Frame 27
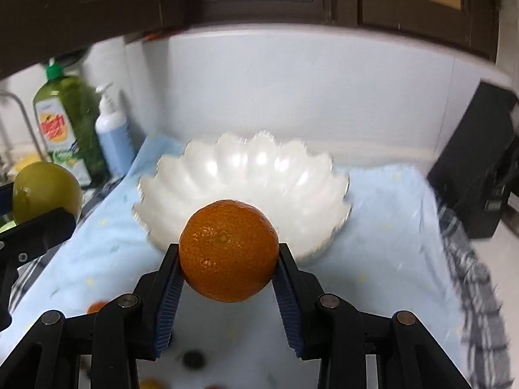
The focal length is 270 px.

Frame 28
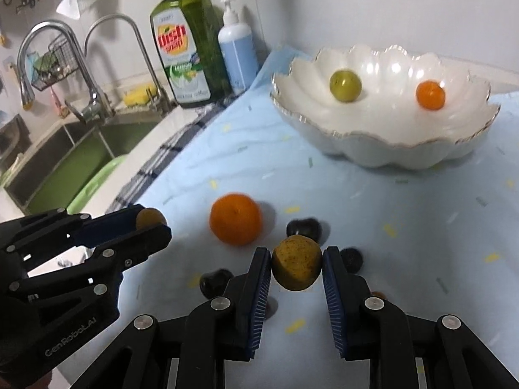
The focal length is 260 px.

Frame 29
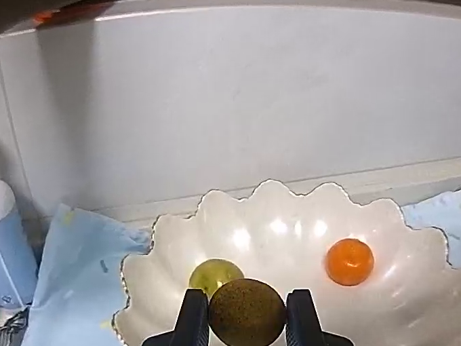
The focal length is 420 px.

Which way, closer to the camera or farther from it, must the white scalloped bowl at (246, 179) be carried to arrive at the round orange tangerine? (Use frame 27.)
closer

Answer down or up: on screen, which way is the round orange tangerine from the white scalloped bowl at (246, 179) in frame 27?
down

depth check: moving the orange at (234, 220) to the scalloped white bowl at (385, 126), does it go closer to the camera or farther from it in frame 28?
farther

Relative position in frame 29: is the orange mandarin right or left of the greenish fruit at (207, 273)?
right

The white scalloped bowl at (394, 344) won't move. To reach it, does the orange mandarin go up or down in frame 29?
down

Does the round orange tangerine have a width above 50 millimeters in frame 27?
no

